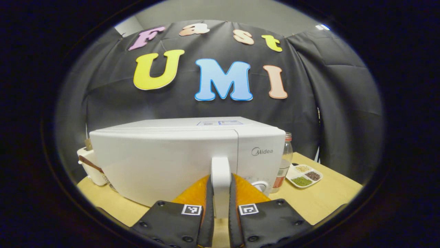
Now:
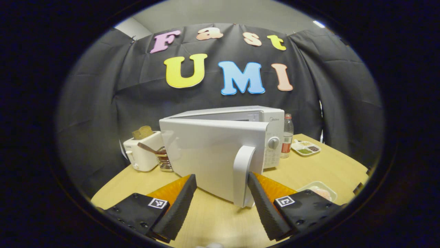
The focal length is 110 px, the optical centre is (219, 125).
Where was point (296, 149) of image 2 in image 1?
[291, 178]
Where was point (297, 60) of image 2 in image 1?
[294, 63]
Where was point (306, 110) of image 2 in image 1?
[302, 122]
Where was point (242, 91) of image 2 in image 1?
[223, 96]
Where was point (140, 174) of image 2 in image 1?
[95, 187]
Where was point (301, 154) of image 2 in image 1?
[298, 186]
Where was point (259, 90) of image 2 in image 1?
[245, 96]
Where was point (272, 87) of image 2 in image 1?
[262, 93]
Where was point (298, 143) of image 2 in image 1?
[294, 169]
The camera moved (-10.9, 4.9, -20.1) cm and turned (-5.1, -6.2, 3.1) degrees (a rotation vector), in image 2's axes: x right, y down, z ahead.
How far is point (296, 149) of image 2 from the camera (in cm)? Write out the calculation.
Match in image 1: (291, 178)
Lens distortion: too large to triangulate
Depth by eye ≈ 52.3 cm
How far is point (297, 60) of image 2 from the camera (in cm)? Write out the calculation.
Match in image 1: (294, 63)
Lens distortion: too large to triangulate
Depth by eye ≈ 79.4 cm
